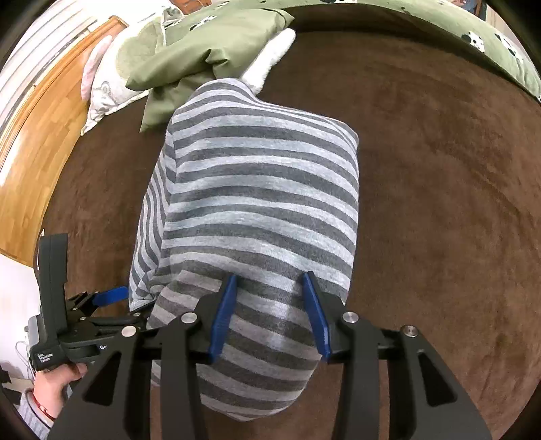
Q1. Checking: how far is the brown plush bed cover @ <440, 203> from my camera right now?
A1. Approximately 173 millimetres.

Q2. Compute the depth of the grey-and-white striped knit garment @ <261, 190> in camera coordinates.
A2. Approximately 121 millimetres.

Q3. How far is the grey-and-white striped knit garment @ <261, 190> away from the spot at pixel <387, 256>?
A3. Approximately 135 millimetres.

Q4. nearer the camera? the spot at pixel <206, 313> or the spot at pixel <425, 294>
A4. The spot at pixel <206, 313>.

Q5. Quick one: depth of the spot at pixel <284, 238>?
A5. Approximately 113 millimetres.

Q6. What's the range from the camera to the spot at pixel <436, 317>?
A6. Approximately 141 millimetres.

